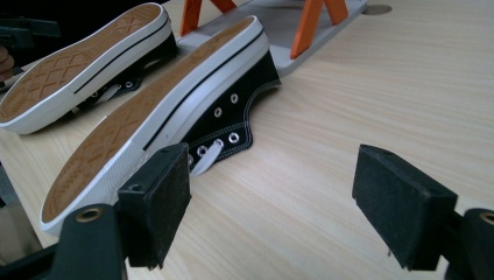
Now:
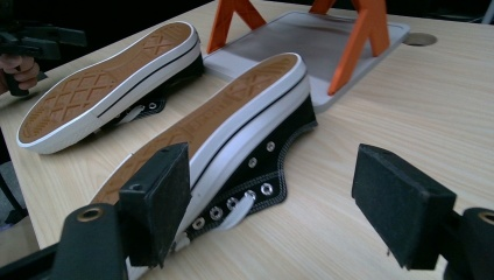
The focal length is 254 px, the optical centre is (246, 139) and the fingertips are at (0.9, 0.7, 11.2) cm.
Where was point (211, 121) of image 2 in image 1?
[177, 77]
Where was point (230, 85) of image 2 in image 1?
[196, 50]
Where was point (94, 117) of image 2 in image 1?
[71, 93]
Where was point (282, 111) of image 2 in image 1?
[242, 64]
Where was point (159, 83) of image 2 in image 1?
[133, 60]
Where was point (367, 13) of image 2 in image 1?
out of view
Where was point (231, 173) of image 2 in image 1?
[197, 119]
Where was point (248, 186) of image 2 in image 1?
[216, 135]
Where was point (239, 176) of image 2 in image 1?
[206, 124]
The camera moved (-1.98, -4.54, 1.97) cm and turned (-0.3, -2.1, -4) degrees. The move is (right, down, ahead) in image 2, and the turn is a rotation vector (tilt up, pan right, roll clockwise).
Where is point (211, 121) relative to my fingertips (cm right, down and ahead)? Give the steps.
Same point in image 1: (177, 77)
Lens distortion: small
Corrected for the turn = (177, 77) rotated by (0.3, 2.1, 4) degrees = (191, 72)
Parallax in y = 72 − 121 = -49 px
Pixels from centre = 72 − 139 = -67 px
Depth = (focal length × move down − pixels from centre × move ahead) ÷ parallax = (254 × (-4.54) − (-67) × 1.97) ÷ (-49) = (-1153.16 − (-131.99)) ÷ (-49) = -1021.17 ÷ (-49) = 20.8 cm
Right of the camera = (x − centre x) × depth ÷ focal length = (211 − 246) × 20.8 ÷ 254 = -2.9 cm
Down from the camera = (y − centre y) × depth ÷ focal length = (121 − 139) × 20.8 ÷ 254 = -1.5 cm
From the fingertips = (right, down, depth) − fingertips = (-2.9, -1.5, 20.8) − (0.9, 0.7, 11.2) = (-3.8, -2.2, 9.6) cm
Between the fingers? no
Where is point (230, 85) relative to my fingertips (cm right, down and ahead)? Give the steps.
Same point in image 1: (196, 50)
Lens distortion: small
Corrected for the turn = (196, 50) rotated by (0.3, 2.1, 4) degrees = (212, 46)
Parallax in y = 46 − 85 = -39 px
Pixels from centre = 46 − 139 = -93 px
Depth = (focal length × move down − pixels from centre × move ahead) ÷ parallax = (254 × (-4.54) − (-93) × 1.97) ÷ (-39) = (-1153.16 − (-183.21)) ÷ (-39) = -969.95 ÷ (-39) = 24.9 cm
Right of the camera = (x − centre x) × depth ÷ focal length = (230 − 246) × 24.9 ÷ 254 = -1.6 cm
Down from the camera = (y − centre y) × depth ÷ focal length = (85 − 139) × 24.9 ÷ 254 = -5.3 cm
From the fingertips = (right, down, depth) − fingertips = (-1.6, -5.3, 24.9) − (0.9, 0.7, 11.2) = (-2.5, -6.0, 13.7) cm
Between the fingers? no
